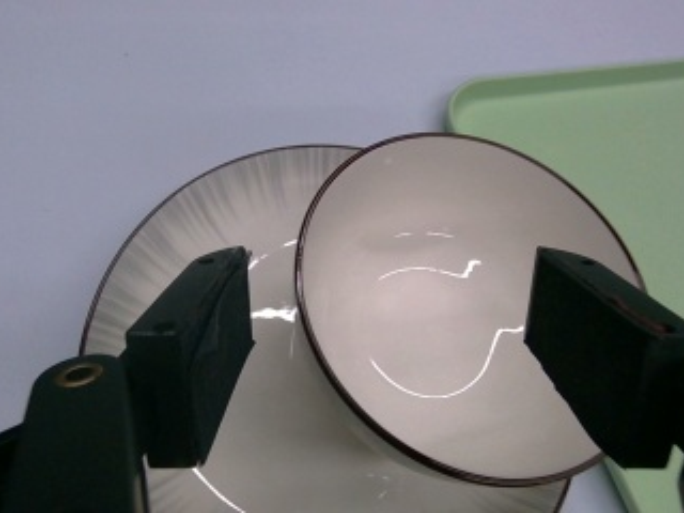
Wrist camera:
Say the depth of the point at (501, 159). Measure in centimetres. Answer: 17.2
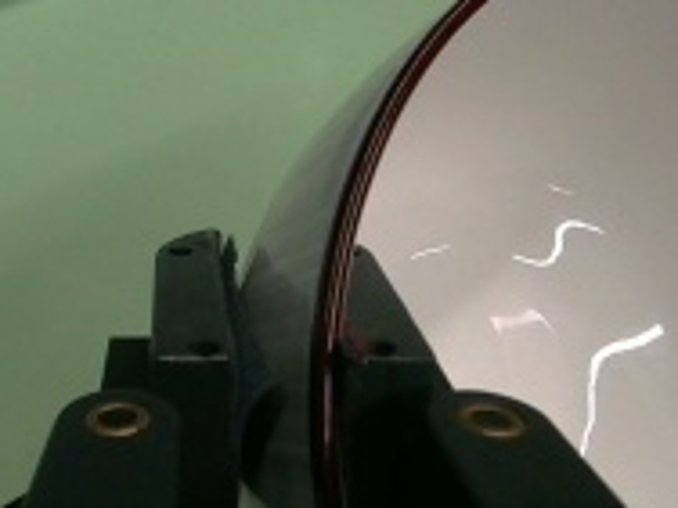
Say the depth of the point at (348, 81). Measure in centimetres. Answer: 28.8
